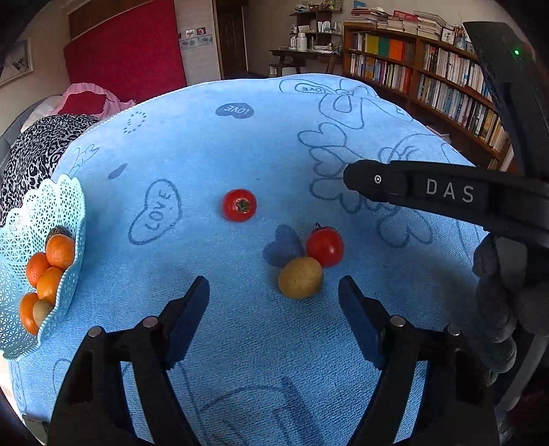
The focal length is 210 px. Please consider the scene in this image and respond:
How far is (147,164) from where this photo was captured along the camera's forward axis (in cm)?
23.3

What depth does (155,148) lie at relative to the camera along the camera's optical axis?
25.6 cm

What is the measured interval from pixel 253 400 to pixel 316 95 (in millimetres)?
462

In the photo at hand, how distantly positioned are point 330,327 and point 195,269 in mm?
103

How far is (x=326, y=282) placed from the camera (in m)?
0.139

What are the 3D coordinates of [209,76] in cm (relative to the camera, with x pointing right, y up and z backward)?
(-101.5, 240.7, -270.3)

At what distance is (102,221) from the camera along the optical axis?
6.94 inches

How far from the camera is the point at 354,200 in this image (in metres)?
0.187

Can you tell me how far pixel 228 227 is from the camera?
0.171 metres

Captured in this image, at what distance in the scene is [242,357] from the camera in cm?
10.8

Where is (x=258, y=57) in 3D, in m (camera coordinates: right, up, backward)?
(-0.296, 3.590, -3.486)

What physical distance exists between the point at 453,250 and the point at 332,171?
153 mm

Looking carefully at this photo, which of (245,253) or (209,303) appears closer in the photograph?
(209,303)

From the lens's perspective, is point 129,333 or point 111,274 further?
point 111,274

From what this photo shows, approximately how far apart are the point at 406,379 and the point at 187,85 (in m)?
3.657

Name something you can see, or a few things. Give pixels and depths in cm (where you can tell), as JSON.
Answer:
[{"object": "red tomato", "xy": [325, 246], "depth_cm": 13.6}, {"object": "pale blue lattice basket", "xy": [70, 202]}, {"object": "yellow-brown fruit", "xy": [300, 277], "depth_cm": 12.1}]

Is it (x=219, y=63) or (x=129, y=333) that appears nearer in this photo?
(x=129, y=333)

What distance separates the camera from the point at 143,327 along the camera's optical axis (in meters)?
0.064
